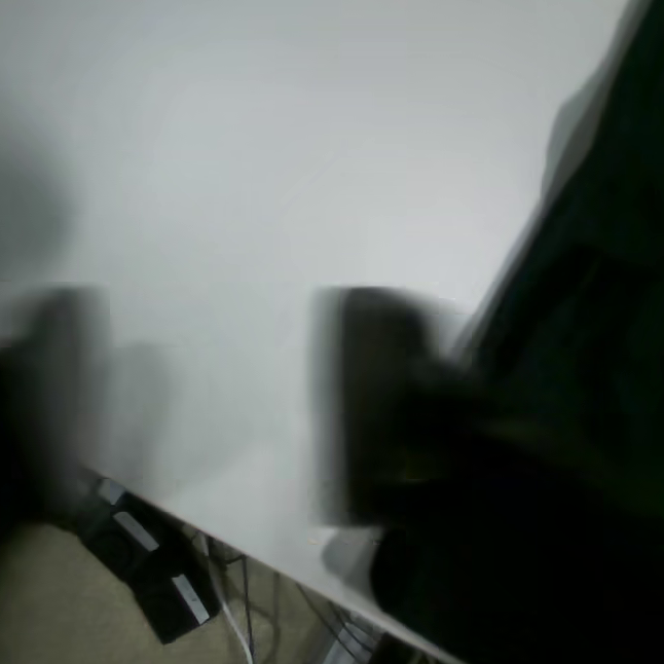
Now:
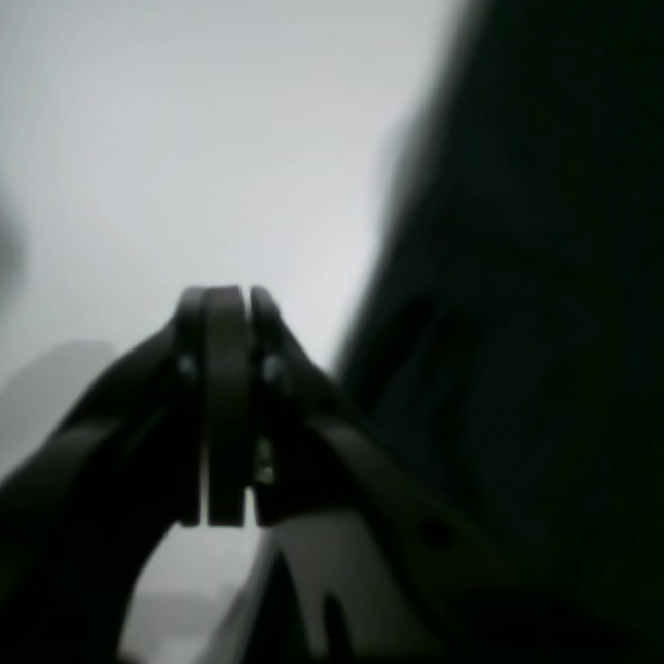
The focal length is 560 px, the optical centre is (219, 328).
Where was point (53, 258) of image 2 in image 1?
[280, 137]
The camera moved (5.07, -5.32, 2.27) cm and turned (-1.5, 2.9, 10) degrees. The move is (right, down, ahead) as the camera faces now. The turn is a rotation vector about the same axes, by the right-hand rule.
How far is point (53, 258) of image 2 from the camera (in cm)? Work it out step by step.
Match in image 1: (280, 137)
Lens distortion: small
With the camera's turn undone = (280, 137) rotated by (1.5, -2.9, -10) degrees = (216, 116)
Shift in x = 216 - 53 = 163 px
Pixels from centre = 216 - 219 = -3 px
Depth = (focal length * move right - pixels from centre * move ahead) / shift = (560 * 5.07 - (-3) * 2.27) / 163 = (2839.2 - (-6.81)) / 163 = 2846.01 / 163 = 17.5 cm
